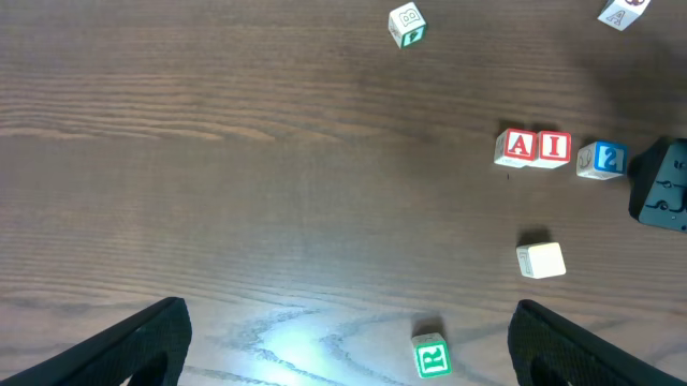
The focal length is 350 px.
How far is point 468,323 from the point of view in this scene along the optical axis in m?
0.352

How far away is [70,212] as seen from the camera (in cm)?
39.5

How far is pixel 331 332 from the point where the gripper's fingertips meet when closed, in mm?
286

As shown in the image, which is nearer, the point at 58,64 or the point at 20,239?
the point at 20,239

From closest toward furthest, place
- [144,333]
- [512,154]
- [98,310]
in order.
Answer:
[144,333]
[512,154]
[98,310]

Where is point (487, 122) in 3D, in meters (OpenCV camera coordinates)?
(0.155, -0.077, 0.381)

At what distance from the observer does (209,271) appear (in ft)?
1.232

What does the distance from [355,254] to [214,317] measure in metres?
0.165

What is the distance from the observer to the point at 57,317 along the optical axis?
0.378 metres

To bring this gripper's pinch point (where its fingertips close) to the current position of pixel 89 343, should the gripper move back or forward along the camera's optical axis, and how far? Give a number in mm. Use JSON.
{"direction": "back", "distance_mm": 29}

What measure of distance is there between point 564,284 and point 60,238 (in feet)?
1.800

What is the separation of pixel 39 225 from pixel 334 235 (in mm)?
340

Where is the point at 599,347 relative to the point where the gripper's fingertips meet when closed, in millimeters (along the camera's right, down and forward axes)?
(50, -4, -29)

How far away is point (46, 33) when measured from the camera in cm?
43.3

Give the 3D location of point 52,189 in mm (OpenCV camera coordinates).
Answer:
(-342, -4, 401)

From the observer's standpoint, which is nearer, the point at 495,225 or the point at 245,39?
the point at 495,225

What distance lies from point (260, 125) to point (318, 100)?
72 mm

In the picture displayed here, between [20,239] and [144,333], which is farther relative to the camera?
[20,239]

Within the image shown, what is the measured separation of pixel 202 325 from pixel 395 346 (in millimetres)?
204

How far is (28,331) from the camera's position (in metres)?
0.378

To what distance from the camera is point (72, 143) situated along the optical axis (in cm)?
40.8

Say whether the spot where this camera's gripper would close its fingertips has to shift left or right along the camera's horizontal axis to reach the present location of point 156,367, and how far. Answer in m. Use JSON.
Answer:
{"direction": "left", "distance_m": 0.044}

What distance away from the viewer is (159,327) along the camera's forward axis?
0.268ft

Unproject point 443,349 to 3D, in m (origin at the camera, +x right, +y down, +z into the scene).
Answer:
(0.089, 0.143, 0.318)

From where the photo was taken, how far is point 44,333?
1.235 ft

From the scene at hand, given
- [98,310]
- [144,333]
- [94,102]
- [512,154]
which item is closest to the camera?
[144,333]

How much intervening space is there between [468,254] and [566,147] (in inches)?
5.62
